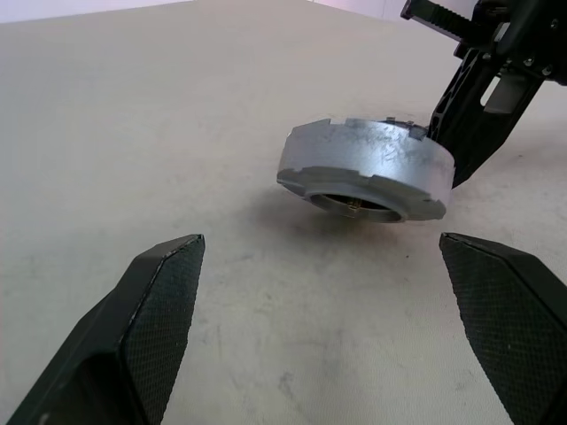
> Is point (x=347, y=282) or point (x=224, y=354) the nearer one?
Point (x=224, y=354).
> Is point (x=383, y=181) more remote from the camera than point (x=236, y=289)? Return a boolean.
False
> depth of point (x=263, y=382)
Approximately 161mm.
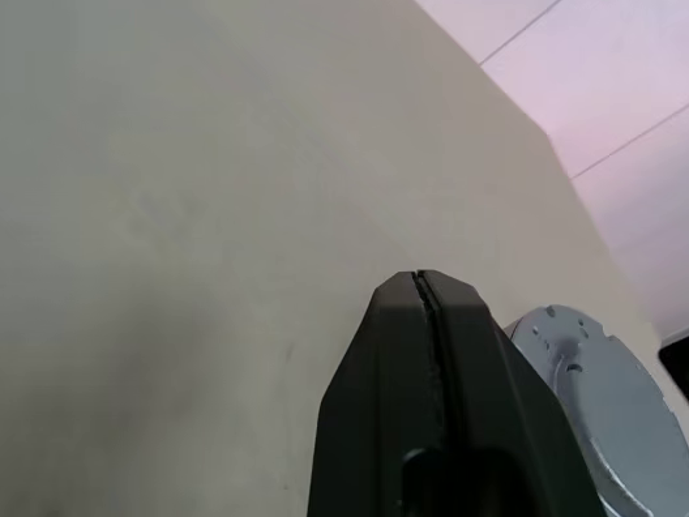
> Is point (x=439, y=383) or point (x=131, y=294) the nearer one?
Point (x=439, y=383).
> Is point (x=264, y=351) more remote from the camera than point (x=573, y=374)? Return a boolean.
True
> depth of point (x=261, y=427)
Approximately 160mm.
